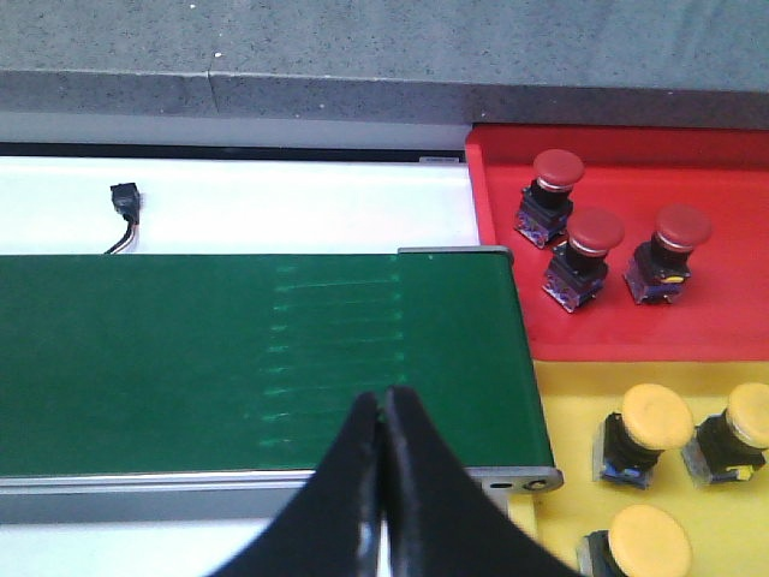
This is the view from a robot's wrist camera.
> If the red-capped button at pixel (x=559, y=167) were moved farther out on its current side of the gripper, which way would it go in the image, left or right?
right
> If the wrist turned the camera away from the yellow button at pixel (x=650, y=546), would it be turning right or left?
left
> If the image is split into two equal columns numbered 0 and 1 from the left, which holds the yellow button at pixel (x=650, y=546), column 0 or column 1?
column 1
